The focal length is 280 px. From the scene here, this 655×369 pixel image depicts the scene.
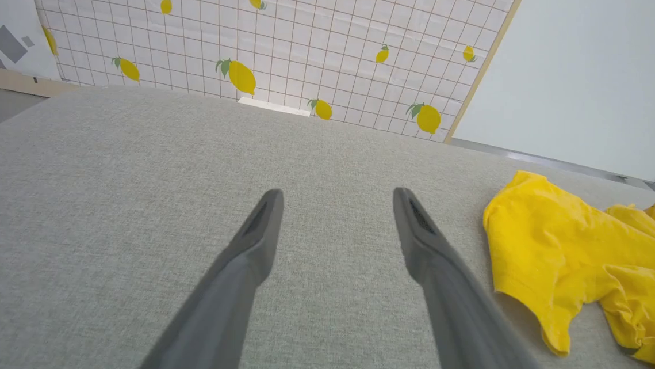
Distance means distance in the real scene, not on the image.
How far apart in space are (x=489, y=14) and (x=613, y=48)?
22.73 inches

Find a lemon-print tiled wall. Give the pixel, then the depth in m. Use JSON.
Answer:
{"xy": [282, 33], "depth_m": 0.731}

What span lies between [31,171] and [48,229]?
0.075 m

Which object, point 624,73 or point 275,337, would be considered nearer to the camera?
point 275,337

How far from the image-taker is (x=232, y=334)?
0.211 feet

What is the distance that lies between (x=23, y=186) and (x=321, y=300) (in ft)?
0.752

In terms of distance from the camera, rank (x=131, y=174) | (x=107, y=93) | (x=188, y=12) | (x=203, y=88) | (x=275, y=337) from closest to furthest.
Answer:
(x=275, y=337)
(x=131, y=174)
(x=107, y=93)
(x=188, y=12)
(x=203, y=88)

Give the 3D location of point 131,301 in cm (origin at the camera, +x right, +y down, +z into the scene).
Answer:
(-10.4, 6.3, 14.7)

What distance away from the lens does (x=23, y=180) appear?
197mm

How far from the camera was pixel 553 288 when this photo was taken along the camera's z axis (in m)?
0.189

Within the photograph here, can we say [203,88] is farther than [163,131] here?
Yes

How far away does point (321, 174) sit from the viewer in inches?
10.38

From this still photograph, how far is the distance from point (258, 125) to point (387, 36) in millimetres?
573

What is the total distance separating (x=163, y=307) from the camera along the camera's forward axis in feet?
0.485

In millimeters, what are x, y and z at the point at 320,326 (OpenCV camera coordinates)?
(-4, 79, 156)

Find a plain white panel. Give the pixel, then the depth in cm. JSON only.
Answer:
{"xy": [592, 67], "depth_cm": 91.4}

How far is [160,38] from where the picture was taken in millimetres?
743

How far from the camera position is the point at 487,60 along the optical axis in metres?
0.756

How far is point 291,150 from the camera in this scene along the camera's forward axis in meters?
0.286
